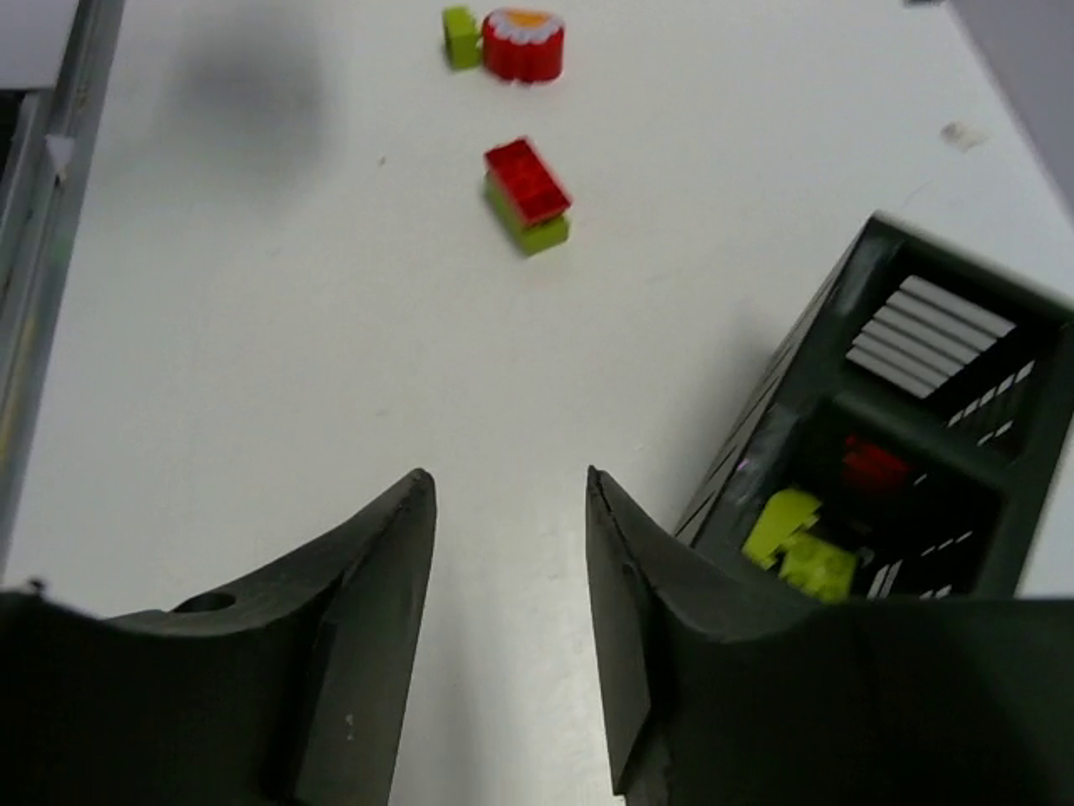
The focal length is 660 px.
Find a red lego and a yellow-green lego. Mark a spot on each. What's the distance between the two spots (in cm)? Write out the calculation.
Red lego: at (531, 188), depth ≈ 41.8 cm
Yellow-green lego: at (531, 239), depth ≈ 43.0 cm
Offset across the image ≈ 2.9 cm
Depth offset = 43.0 − 41.8 = 1.2 cm
Total distance = √(offset across the image² + depth offset²) = √(2.9² + 1.2²) = 3.1 cm
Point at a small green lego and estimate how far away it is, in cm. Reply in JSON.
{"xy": [457, 41], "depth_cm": 49.3}
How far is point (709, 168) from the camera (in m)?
0.480
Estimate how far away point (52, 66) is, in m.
0.505
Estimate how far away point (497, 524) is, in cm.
36.7
